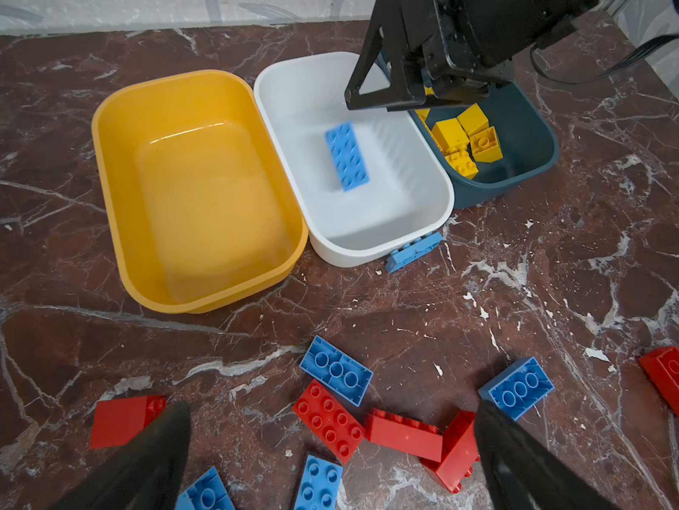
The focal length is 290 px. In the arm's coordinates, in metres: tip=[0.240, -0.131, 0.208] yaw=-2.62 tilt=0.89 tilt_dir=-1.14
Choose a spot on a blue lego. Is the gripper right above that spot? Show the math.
Blue lego: pixel (346, 376)
Where the gripper would land: (307, 404)
Error right in the image ≈ 0.035 m
Error up in the image ≈ 0.021 m
Image right, in the arm's axes = (cos(yaw), sin(yaw)) = (cos(-2.62), sin(-2.62)) = (-0.867, -0.498)
Image up, in the arm's axes = (-sin(yaw), cos(yaw)) = (0.498, -0.867)
Move = error right × image right + error up × image up = 0.035 × (-0.867, -0.498) + 0.021 × (0.498, -0.867) = (-0.020, -0.036) m
Goal = tip + move = (0.240, -0.131) + (-0.020, -0.036) = (0.220, -0.167) m
Length of the move = √((-0.020)² + (-0.036)²) = 0.041 m
Lined up (within 0.02 m)? 0.041 ≥ 0.02, so no
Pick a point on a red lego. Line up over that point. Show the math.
Red lego: pixel (317, 408)
Where the gripper would land: (307, 404)
Error right in the image ≈ 0.009 m
Error up in the image ≈ -0.004 m
Image right, in the arm's axes = (cos(yaw), sin(yaw)) = (cos(-2.62), sin(-2.62)) = (-0.867, -0.498)
Image up, in the arm's axes = (-sin(yaw), cos(yaw)) = (0.498, -0.867)
Move = error right × image right + error up × image up = 0.009 × (-0.867, -0.498) + (-0.004) × (0.498, -0.867) = (-0.010, -0.001) m
Goal = tip + move = (0.240, -0.131) + (-0.010, -0.001) = (0.230, -0.132) m
Length of the move = √((-0.010)² + (-0.001)²) = 0.010 m
Lined up already (within 0.02 m)? 0.010 < 0.02, so yes
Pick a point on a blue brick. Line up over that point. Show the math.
Blue brick: pixel (340, 137)
Where the gripper would land: (307, 404)
Error right in the image ≈ 0.028 m
Error up in the image ≈ 0.247 m
Image right, in the arm's axes = (cos(yaw), sin(yaw)) = (cos(-2.62), sin(-2.62)) = (-0.867, -0.498)
Image up, in the arm's axes = (-sin(yaw), cos(yaw)) = (0.498, -0.867)
Move = error right × image right + error up × image up = 0.028 × (-0.867, -0.498) + 0.247 × (0.498, -0.867) = (0.099, -0.228) m
Goal = tip + move = (0.240, -0.131) + (0.099, -0.228) = (0.339, -0.359) m
Length of the move = √(0.099² + (-0.228)²) = 0.249 m
Lined up already (within 0.02 m)? 0.249 ≥ 0.02, so no
